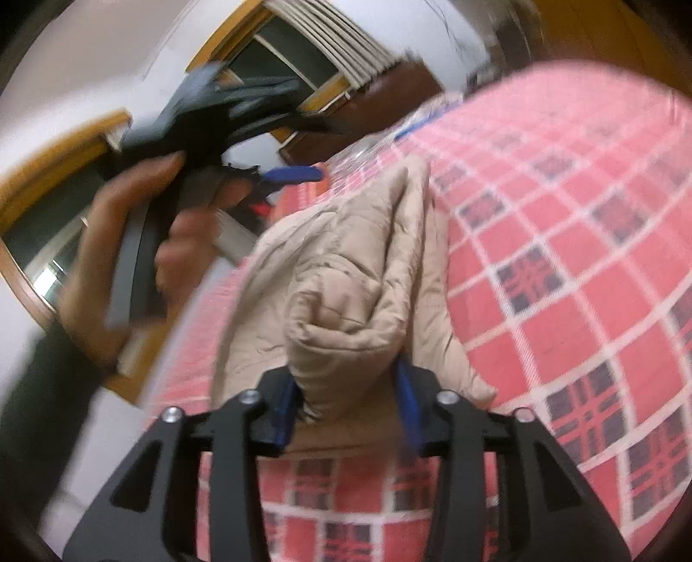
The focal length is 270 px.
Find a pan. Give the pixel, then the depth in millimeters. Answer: I don't see any pan in this image.
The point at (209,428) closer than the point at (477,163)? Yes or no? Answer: Yes.
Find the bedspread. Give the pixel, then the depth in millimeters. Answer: (562,259), 149 millimeters
